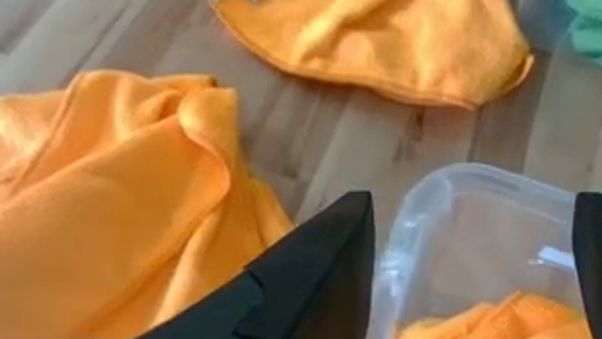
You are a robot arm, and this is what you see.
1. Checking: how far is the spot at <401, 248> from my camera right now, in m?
I'd estimate 0.245 meters.
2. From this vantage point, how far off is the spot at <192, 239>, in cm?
That's 36.8 centimeters.
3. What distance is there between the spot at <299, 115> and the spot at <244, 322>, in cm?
About 37.9 centimeters apart.
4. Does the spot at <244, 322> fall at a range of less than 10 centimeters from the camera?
Yes
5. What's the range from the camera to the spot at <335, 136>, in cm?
43.3 centimeters or so.
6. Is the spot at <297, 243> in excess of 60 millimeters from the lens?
Yes
